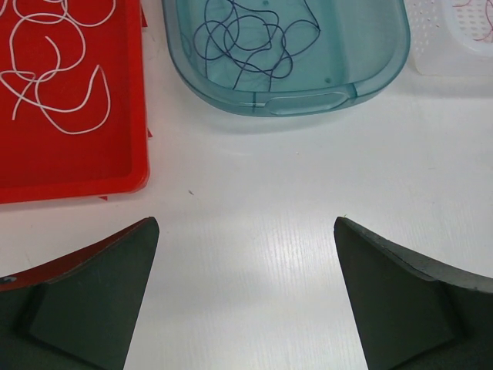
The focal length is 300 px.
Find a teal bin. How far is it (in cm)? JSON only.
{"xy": [260, 58], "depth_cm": 38.4}
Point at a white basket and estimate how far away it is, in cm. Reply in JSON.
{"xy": [447, 32], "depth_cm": 29.7}
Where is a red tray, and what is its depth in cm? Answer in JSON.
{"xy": [47, 163], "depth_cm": 33.3}
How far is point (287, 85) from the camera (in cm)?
38.1
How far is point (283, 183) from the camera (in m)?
0.357
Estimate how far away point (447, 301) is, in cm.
6.5
